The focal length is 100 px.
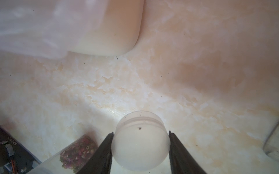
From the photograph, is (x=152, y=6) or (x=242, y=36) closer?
(x=242, y=36)

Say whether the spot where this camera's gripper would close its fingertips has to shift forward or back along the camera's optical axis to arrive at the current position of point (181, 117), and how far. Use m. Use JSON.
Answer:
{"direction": "forward", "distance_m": 0.084}

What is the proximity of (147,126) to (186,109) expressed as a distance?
0.405 ft

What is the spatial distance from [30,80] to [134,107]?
322 millimetres

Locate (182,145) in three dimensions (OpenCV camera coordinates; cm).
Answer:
(3.3, 4.5, 7.7)

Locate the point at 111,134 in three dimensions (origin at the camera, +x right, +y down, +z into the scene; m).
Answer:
(-0.028, 0.045, 0.093)

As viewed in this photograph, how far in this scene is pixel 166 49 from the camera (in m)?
0.181

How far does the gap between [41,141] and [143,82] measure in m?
0.344

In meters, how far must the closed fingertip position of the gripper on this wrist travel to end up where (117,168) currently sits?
0.186

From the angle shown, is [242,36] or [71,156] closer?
[242,36]

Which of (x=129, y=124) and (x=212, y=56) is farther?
(x=212, y=56)

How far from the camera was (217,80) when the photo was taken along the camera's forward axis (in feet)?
0.531

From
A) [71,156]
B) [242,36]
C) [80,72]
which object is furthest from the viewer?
[80,72]

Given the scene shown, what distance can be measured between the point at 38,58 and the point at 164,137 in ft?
1.223

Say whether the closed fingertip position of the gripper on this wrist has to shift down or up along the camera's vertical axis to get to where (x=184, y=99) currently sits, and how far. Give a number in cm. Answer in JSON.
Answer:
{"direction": "up", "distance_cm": 2.4}

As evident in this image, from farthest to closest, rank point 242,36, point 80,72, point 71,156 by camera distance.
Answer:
1. point 80,72
2. point 71,156
3. point 242,36

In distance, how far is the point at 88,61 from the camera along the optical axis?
8.92 inches

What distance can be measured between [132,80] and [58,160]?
185 millimetres

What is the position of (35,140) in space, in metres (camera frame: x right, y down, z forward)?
(-0.310, 0.156, 0.290)

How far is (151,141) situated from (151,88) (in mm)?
114

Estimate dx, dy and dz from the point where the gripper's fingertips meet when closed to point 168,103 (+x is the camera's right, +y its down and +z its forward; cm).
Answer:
(5.2, -1.7, 8.9)

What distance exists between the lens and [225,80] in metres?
0.159

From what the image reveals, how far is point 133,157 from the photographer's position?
8.5cm

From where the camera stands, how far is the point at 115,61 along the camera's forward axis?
0.209 meters

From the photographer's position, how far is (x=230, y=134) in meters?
0.161

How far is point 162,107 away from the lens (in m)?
0.187

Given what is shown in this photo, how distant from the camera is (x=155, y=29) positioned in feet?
0.602
